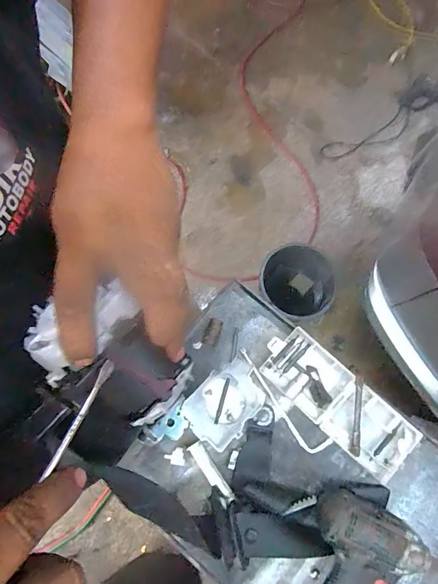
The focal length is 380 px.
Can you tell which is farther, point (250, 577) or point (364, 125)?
point (364, 125)

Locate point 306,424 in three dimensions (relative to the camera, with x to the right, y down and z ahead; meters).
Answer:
(0.122, 0.186, 0.535)

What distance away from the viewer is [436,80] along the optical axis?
1.605 metres

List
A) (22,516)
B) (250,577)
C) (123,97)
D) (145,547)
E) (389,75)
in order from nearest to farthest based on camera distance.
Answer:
(22,516) → (123,97) → (250,577) → (145,547) → (389,75)

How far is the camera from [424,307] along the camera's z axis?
1190 millimetres

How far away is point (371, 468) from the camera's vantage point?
51.7 cm

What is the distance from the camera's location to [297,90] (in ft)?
5.624

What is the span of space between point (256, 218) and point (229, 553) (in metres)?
1.253

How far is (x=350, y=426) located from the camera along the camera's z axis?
0.536 metres

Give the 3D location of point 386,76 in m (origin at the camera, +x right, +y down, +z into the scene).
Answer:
(0.712, -0.914, 1.625)

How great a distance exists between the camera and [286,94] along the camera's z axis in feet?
5.670

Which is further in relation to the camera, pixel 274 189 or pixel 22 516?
pixel 274 189

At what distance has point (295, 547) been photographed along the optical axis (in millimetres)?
470

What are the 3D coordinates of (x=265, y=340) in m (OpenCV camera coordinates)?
(0.069, 0.071, 0.563)

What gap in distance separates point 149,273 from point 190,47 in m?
1.953

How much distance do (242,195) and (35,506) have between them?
1.469 m

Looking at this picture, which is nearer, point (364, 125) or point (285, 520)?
point (285, 520)

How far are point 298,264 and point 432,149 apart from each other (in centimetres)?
75.1

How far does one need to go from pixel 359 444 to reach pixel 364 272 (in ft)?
3.363

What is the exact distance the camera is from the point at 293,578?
488mm

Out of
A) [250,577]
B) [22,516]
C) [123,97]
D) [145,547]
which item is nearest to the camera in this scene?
[22,516]

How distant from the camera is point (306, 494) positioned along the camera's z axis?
51.3cm

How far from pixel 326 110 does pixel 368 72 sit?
0.706 feet
